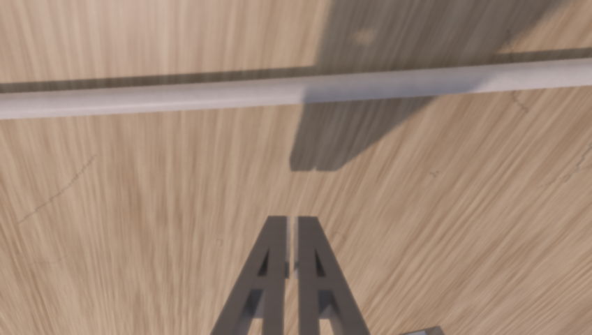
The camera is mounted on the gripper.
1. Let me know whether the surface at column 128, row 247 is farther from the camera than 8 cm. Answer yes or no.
yes
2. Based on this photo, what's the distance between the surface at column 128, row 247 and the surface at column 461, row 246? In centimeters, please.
8.9 cm
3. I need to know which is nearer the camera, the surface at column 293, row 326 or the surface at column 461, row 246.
the surface at column 461, row 246
